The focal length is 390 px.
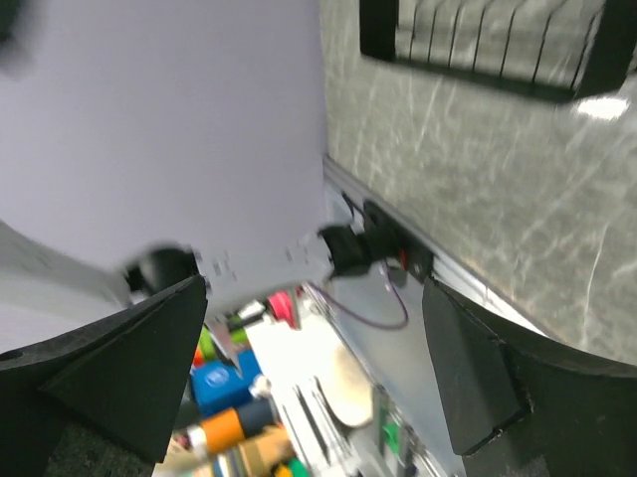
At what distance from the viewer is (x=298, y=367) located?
2.539 meters

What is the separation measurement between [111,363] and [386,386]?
37.76 inches

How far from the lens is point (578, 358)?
7.4cm

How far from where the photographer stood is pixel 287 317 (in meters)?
1.641

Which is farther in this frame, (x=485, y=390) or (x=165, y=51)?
(x=165, y=51)

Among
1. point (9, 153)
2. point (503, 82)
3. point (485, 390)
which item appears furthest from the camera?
point (9, 153)

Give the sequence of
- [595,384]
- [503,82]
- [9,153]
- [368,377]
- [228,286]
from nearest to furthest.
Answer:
[595,384]
[503,82]
[228,286]
[9,153]
[368,377]

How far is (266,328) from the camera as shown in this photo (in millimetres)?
2811

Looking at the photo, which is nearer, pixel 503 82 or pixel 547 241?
pixel 503 82

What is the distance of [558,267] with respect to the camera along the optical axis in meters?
0.391

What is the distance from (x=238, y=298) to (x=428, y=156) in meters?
0.325

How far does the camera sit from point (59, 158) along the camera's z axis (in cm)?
65.6

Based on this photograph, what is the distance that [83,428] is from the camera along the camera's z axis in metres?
0.076

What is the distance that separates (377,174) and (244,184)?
0.299m

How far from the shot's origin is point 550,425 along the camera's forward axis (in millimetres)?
62

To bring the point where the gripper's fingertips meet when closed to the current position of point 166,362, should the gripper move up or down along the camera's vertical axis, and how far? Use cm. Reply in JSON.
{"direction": "down", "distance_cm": 1.8}

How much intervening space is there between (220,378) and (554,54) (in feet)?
9.672

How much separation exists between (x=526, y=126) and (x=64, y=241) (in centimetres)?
78.1

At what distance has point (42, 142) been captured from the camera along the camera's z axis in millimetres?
635

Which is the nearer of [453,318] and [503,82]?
[453,318]

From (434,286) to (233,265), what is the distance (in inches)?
16.43

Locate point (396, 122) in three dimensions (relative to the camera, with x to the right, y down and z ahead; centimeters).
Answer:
(10.5, -16.9, 57.9)

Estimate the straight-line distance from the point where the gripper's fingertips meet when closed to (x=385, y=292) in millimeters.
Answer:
664

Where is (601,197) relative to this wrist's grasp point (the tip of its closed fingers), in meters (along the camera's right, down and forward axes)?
(0.241, -0.052, 0.181)

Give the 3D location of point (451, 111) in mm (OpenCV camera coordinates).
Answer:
(150, -149, 466)

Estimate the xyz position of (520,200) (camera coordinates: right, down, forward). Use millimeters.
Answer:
(206, -38, 411)

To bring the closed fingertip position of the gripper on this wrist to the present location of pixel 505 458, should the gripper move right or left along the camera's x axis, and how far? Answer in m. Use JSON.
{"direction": "right", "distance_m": 0.042}
